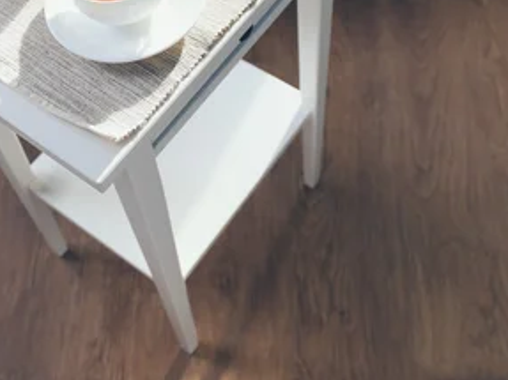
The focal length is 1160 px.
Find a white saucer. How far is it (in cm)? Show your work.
Location: (126, 36)
Edge pixels: (52, 34), (200, 11)
Size in the image = √((200 − 52)² + (34 − 11)²) = 150 px
Real size ≈ 13.9 cm
Depth = focal length × real size / size in the image = 1160 × 13.9 / 150 = 107.5 cm
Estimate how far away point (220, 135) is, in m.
1.456
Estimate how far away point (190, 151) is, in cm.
144.7
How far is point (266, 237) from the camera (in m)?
1.585
